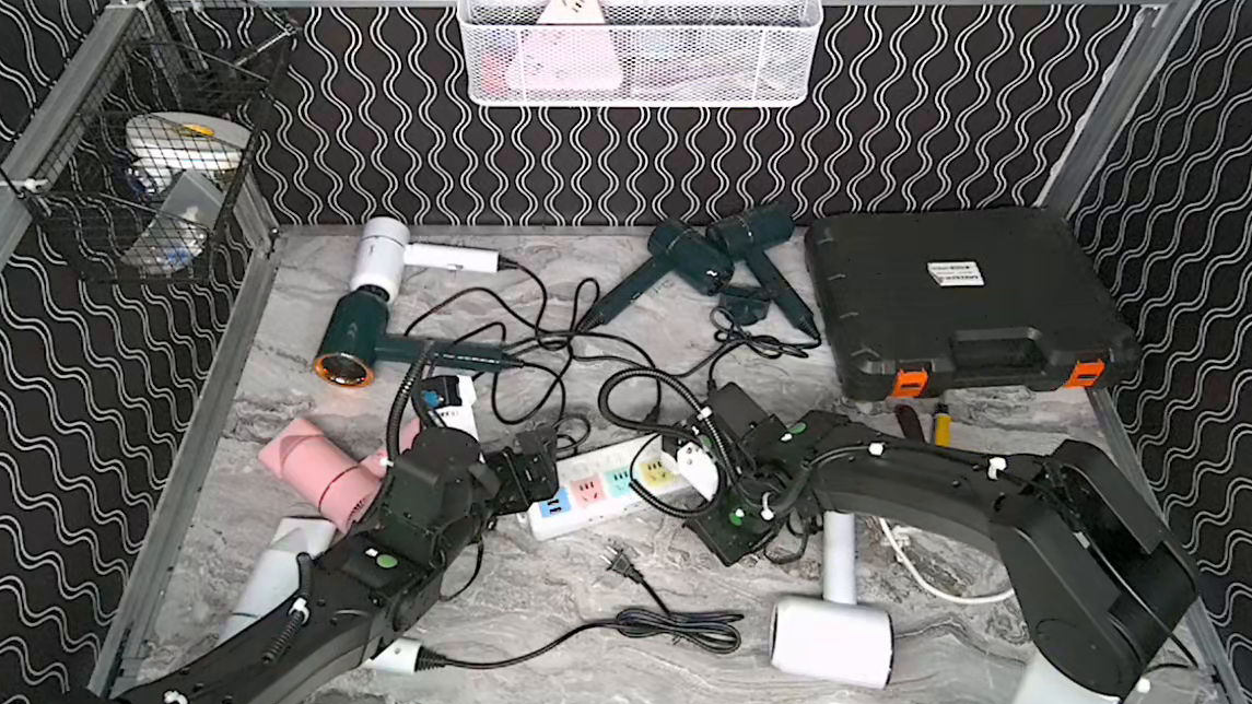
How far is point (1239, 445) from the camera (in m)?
0.87
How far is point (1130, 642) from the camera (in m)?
0.47
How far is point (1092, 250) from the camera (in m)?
1.13
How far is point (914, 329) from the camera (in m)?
1.02
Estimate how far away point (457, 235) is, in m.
1.24
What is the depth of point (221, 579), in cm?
89.8
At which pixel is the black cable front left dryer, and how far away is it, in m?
(711, 632), 0.853 m
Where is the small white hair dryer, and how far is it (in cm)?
(384, 253), 113.6 cm
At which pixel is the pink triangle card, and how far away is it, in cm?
(571, 47), 88.5 cm
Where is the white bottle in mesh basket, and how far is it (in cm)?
(176, 236), 83.8 cm
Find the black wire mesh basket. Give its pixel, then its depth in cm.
(144, 161), 83.0 cm
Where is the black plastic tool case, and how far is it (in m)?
(916, 302), 1.069 m
